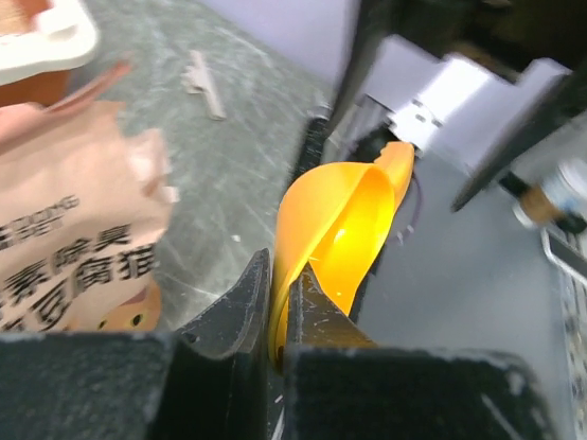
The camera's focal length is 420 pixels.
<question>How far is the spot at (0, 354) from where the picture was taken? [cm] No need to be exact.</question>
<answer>The camera is 3 cm from the spot at (0, 354).</answer>
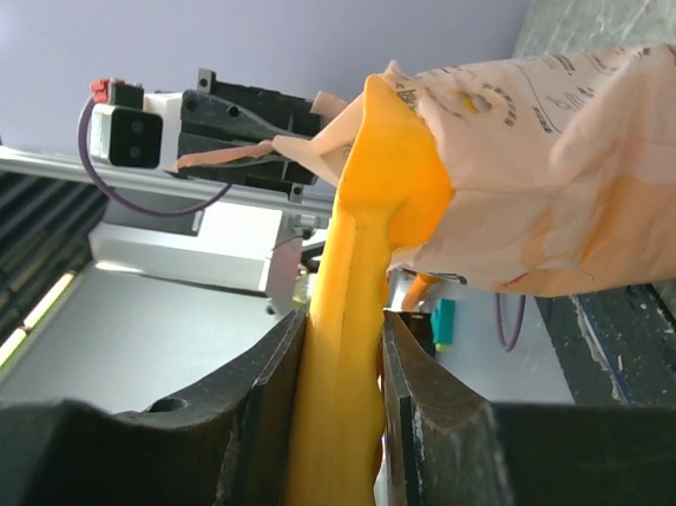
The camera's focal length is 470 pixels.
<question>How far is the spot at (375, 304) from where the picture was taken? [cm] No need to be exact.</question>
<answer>The camera is 14 cm from the spot at (375, 304).</answer>
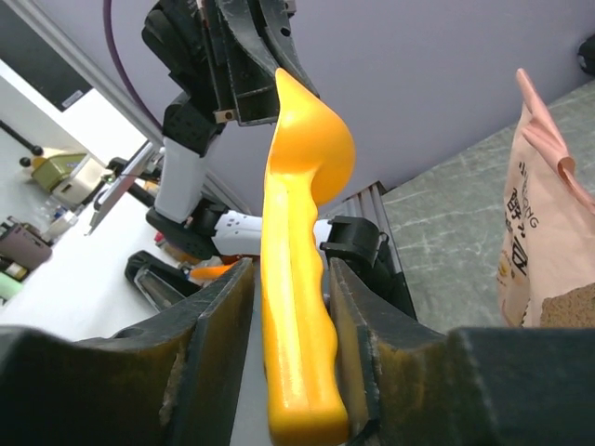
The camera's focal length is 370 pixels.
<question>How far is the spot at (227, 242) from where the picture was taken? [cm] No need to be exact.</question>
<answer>The camera is 59 cm from the spot at (227, 242).</answer>
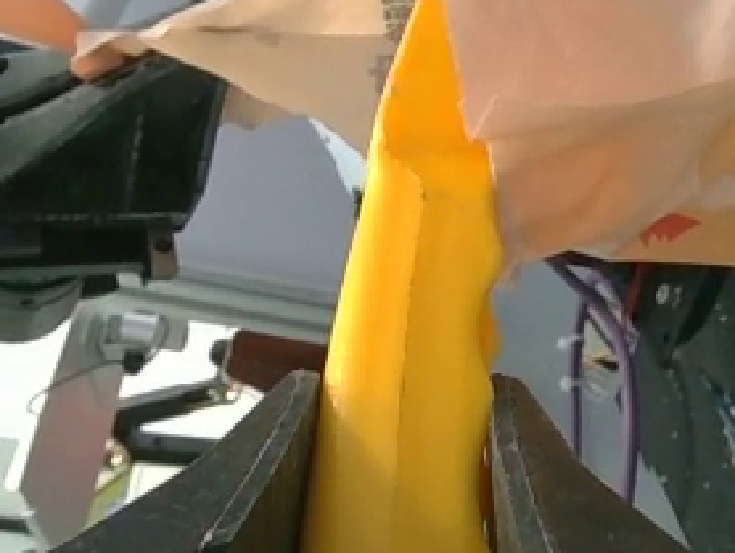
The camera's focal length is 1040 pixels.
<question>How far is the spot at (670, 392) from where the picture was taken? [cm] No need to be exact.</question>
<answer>The camera is 49 cm from the spot at (670, 392).</answer>
